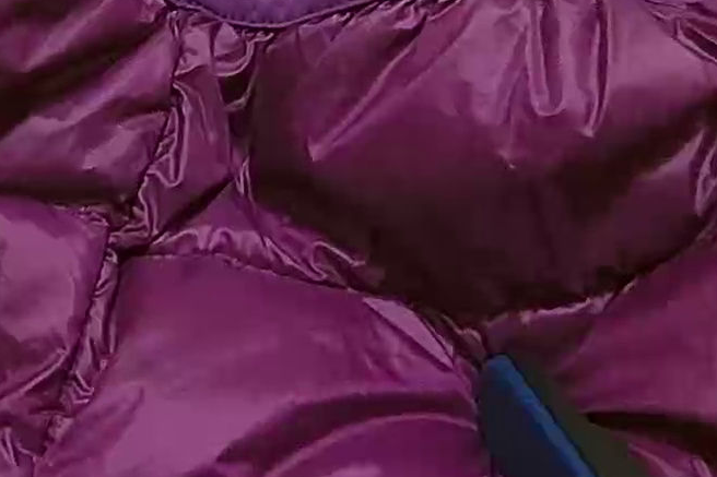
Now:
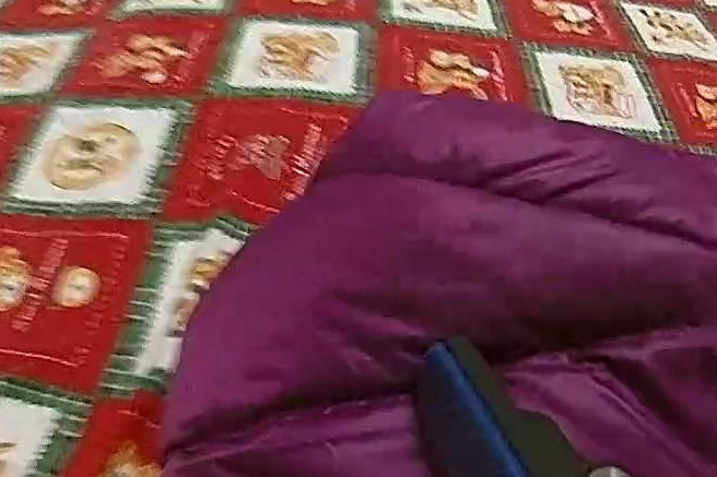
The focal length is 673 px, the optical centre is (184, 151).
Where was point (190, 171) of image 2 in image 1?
out of view
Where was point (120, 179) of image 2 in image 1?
out of view
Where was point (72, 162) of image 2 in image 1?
out of view
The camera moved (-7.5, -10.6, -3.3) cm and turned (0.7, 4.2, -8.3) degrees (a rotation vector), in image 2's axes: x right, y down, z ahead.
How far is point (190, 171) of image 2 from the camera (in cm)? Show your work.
Match in image 1: out of view, so can't triangulate
Depth by eye ~ 30.8 cm
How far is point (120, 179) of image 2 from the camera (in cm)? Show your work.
Match in image 1: out of view, so can't triangulate
Depth by eye ~ 31.0 cm
